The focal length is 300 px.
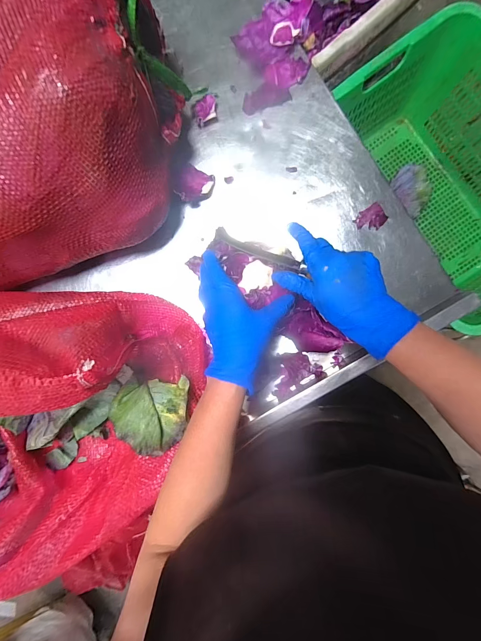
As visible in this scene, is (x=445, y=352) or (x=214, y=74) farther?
(x=214, y=74)

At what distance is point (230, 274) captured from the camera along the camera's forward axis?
38.3cm

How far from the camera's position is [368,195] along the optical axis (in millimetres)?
475

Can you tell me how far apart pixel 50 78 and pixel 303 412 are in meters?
0.485

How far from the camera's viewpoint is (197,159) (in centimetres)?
51.0

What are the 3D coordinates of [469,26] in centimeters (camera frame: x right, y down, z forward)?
(51.0, -65.4, 66.7)

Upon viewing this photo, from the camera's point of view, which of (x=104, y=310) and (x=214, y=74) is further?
(x=214, y=74)

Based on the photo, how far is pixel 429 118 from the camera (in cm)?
86.9

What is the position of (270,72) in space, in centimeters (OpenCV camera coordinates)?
(4.7, -39.4, 47.6)

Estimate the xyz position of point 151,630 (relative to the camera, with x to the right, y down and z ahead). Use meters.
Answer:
(-0.058, 0.202, 0.195)

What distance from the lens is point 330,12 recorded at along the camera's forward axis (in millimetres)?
807

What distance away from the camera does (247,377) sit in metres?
0.338

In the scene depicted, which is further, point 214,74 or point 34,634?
point 34,634

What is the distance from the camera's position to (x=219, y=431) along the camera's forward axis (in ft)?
1.095

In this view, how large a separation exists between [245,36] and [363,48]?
53.0 cm

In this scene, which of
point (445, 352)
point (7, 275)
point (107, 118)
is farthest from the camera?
point (7, 275)

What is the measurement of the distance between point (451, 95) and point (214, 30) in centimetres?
66.3

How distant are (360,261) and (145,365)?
356 mm

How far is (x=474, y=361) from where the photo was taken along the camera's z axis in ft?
0.936

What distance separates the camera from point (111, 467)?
503 millimetres

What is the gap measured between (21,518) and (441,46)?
1329 mm

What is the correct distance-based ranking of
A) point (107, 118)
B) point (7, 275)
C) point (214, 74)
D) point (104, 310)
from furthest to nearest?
point (214, 74), point (7, 275), point (104, 310), point (107, 118)

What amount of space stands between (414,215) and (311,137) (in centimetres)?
55.7
